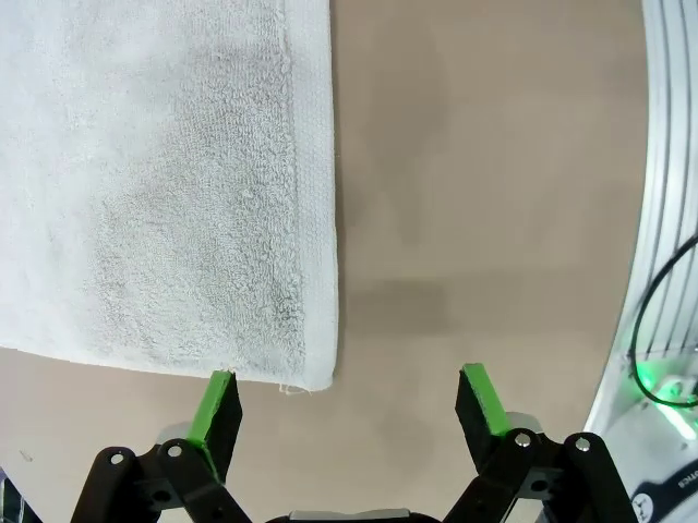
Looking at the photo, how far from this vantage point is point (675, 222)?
11.51 inches

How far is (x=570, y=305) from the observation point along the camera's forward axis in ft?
0.59

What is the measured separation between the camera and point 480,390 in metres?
0.12

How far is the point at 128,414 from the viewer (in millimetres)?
227

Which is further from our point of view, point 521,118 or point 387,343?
point 387,343

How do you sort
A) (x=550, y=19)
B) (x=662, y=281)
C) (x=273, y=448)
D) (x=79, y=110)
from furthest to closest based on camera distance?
(x=662, y=281) → (x=273, y=448) → (x=79, y=110) → (x=550, y=19)

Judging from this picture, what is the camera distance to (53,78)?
0.491ft

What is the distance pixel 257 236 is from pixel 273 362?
68 mm

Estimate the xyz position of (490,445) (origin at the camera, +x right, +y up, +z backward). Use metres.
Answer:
(0.040, -0.049, -0.098)

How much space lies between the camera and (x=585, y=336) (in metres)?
0.18

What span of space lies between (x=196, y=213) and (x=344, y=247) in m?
0.07

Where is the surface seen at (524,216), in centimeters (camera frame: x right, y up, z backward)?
(7.9, 2.3, -16.5)

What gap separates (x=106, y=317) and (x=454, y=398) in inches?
8.00

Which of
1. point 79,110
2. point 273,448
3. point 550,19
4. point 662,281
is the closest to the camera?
point 550,19

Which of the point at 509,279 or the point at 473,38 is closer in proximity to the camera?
the point at 473,38

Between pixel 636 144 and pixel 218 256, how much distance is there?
210mm

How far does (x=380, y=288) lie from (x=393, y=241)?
0.077 feet

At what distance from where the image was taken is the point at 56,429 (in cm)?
24.9

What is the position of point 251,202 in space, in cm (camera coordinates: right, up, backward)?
(-4.3, 2.9, -17.1)

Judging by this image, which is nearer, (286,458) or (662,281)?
(286,458)

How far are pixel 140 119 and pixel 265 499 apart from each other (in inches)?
10.09

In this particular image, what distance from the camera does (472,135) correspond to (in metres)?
0.15

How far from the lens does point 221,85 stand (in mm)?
152
